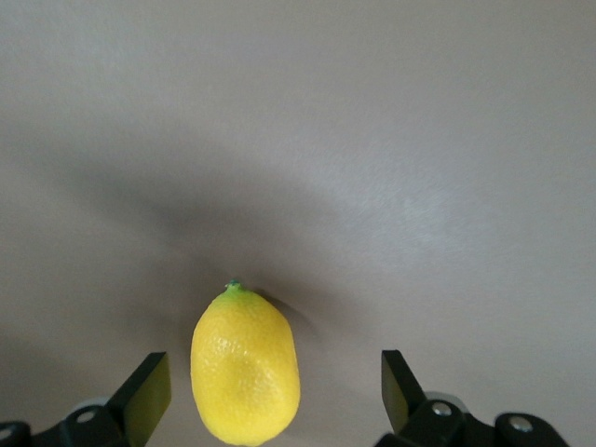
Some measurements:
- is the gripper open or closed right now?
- it's open
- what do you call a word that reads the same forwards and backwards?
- a word like that is called a palindrome.
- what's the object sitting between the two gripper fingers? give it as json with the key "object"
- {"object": "lemon"}
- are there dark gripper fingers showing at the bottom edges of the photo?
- yes, there are
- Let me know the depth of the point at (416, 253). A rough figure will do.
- ~225 millimetres
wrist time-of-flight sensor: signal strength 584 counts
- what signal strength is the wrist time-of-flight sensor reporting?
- it's reporting a signal strength of 584 counts.
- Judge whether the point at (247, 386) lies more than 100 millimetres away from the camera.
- yes
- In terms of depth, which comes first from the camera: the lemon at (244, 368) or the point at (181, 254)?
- the lemon at (244, 368)
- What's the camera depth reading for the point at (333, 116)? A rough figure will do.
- ~221 millimetres
